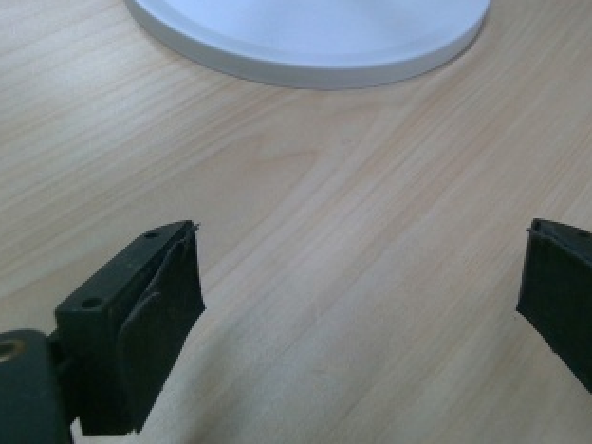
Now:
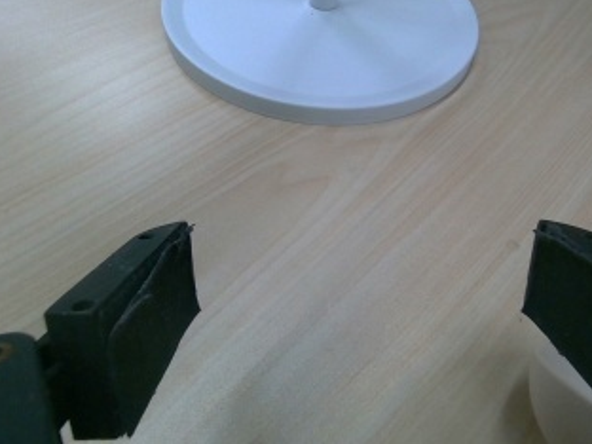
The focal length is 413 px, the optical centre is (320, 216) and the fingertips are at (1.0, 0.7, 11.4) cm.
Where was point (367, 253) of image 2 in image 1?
[366, 244]
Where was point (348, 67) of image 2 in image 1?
[339, 20]
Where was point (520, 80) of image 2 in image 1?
[542, 39]
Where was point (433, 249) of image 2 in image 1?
[447, 238]
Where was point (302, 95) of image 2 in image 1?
[285, 52]
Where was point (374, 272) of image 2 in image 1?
[375, 268]
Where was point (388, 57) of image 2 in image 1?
[386, 10]
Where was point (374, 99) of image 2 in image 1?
[372, 57]
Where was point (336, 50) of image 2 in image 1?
[326, 0]
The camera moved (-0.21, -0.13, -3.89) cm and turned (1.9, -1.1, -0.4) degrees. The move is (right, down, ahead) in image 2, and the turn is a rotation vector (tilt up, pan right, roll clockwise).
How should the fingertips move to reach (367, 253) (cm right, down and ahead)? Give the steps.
Match in image 1: (366, 244)
Lens distortion: small
With the camera's turn undone = (366, 244) rotated by (-1.9, 1.1, 0.4) degrees = (374, 258)
Parallax in x = 374 − 367 = 7 px, too small to triangulate
Depth by eye ≈ 18.8 cm
Right of the camera = (x − centre x) × depth ÷ focal length = (367 − 320) × 18.8 ÷ 413 = 2.1 cm
Down from the camera = (y − centre y) × depth ÷ focal length = (253 − 216) × 18.8 ÷ 413 = 1.7 cm
From the fingertips = (right, down, depth) − fingertips = (2.1, 1.7, 18.8) − (1.0, 0.7, 11.4) = (1.1, 1.0, 7.4) cm
If I closed now, would that point be between the fingertips? no
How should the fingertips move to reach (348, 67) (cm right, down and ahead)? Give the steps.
Match in image 1: (339, 20)
Lens distortion: small
With the camera's turn undone = (339, 20) rotated by (-1.9, 1.1, 0.4) degrees = (348, 36)
Parallax in y = 36 − 67 = -31 px
Pixels from centre = 36 − 216 = -180 px
Depth = (focal length × move down − pixels from centre × move ahead) ÷ parallax = (413 × (-0.13) − (-180) × (-3.89)) ÷ (-31) = (-53.69 − 700.2) ÷ (-31) = -753.89 ÷ (-31) = 24.3 cm
Right of the camera = (x − centre x) × depth ÷ focal length = (348 − 320) × 24.3 ÷ 413 = 1.6 cm
Down from the camera = (y − centre y) × depth ÷ focal length = (67 − 216) × 24.3 ÷ 413 = -8.8 cm
From the fingertips = (right, down, depth) − fingertips = (1.6, -8.8, 24.3) − (1.0, 0.7, 11.4) = (0.6, -9.5, 12.9) cm
If I closed now, would that point be between the fingertips? no
